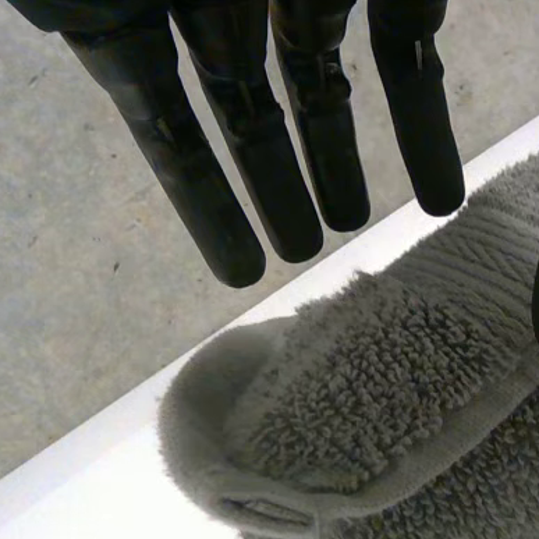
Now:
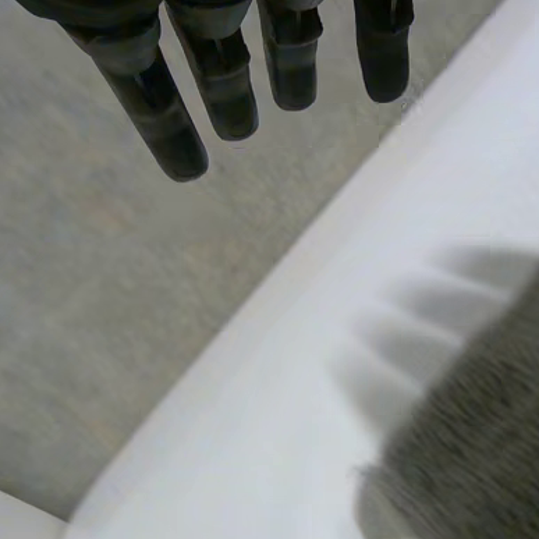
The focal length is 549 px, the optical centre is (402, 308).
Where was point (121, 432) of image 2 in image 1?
out of view
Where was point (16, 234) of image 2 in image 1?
out of view
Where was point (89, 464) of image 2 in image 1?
out of view
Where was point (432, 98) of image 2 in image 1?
[355, 248]
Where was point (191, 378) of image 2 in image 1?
out of view
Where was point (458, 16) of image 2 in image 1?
[399, 180]
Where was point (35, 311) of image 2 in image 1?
out of view
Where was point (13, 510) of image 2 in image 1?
out of view
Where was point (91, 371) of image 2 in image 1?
out of view
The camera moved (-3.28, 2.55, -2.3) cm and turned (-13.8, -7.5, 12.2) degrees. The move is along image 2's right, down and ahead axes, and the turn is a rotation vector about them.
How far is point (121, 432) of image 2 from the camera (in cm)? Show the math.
Match in image 1: out of view, so can't triangulate
Depth ≈ 53.6 cm
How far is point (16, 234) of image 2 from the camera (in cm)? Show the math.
Match in image 1: out of view, so can't triangulate
Depth ≈ 47.3 cm
